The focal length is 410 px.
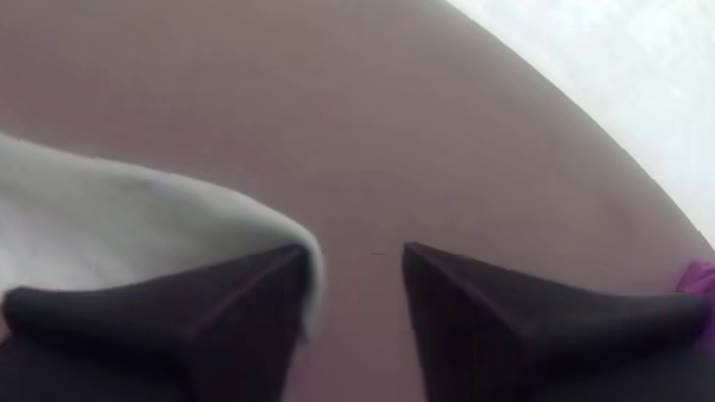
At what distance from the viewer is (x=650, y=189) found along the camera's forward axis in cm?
19.5

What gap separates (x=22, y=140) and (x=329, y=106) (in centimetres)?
14.1

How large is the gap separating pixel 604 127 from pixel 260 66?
18.9 cm

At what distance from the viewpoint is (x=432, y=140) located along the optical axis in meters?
0.172

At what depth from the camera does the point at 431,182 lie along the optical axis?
0.166 meters

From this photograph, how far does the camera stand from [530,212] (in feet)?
0.566

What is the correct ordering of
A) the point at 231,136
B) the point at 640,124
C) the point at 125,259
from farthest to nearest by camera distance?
1. the point at 640,124
2. the point at 231,136
3. the point at 125,259

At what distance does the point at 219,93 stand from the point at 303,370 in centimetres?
11.4

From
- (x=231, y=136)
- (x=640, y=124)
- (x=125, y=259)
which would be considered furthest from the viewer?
(x=640, y=124)

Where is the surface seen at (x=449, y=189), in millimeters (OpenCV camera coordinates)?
(38, -5, 167)

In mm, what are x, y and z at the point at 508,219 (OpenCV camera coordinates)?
(66, 9, 169)

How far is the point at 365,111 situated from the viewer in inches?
6.66

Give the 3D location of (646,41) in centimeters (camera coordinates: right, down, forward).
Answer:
(23.1, -11.8, 24.2)

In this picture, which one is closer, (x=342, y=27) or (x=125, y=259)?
(x=125, y=259)

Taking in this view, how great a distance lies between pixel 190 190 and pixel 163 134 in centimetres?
3.1

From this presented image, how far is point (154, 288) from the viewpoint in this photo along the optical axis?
0.215ft

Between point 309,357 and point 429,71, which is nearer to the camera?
point 309,357

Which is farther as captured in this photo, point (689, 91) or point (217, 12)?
point (689, 91)

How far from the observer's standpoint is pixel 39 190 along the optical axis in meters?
0.129

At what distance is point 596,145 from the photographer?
0.193m

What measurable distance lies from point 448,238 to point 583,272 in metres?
0.074

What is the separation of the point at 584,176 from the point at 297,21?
0.536 ft

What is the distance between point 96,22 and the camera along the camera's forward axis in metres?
0.153
